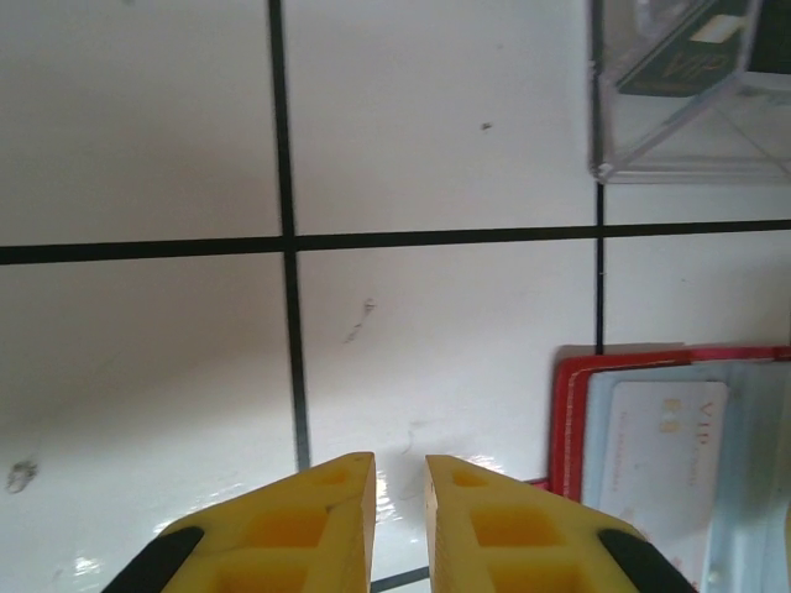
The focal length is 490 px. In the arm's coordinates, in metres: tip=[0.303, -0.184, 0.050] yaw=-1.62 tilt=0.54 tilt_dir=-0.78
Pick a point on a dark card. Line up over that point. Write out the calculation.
Dark card: pixel (686, 56)
Where the gripper would land: (341, 415)
Error right in the image: about 0.096 m
Error up in the image: about 0.101 m
Image right, in the arm's axes = (cos(yaw), sin(yaw)) = (cos(-1.62), sin(-1.62)) = (-0.049, -0.999)
Image up, in the arm's axes = (-sin(yaw), cos(yaw)) = (0.999, -0.049)
Move = error right * image right + error up * image up = 0.096 * (-0.049, -0.999) + 0.101 * (0.999, -0.049) = (0.096, -0.101) m
Goal = tip + move = (0.303, -0.184) + (0.096, -0.101) = (0.399, -0.285) m
Distance to move = sqrt(0.096^2 + (-0.101)^2) = 0.139 m
Already lined up (within 0.02 m)? 0.139 >= 0.02, so no
